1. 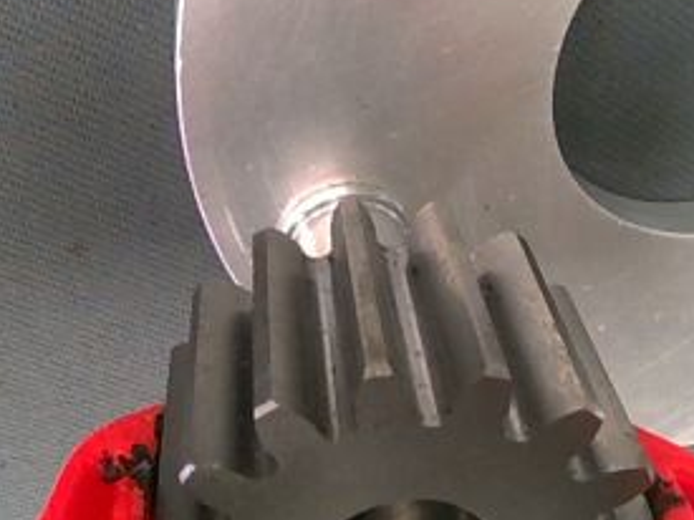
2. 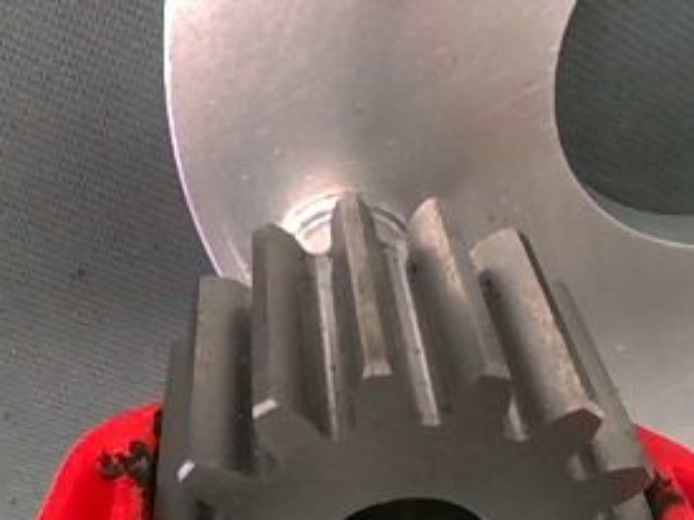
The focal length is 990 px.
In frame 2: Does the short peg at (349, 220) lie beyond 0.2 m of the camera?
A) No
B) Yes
A
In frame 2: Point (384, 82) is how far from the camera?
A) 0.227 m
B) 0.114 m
B
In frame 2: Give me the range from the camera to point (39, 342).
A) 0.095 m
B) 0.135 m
B
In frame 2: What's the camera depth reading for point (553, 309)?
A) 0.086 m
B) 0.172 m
A
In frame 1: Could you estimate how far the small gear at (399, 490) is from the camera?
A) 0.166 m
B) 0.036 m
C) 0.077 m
C
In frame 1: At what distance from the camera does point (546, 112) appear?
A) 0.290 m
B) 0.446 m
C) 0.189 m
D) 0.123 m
D
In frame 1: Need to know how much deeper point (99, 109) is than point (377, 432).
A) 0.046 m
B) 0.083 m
A
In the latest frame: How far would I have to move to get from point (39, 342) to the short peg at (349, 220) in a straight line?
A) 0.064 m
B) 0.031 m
A
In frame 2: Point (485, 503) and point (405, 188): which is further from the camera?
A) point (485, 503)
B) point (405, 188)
B
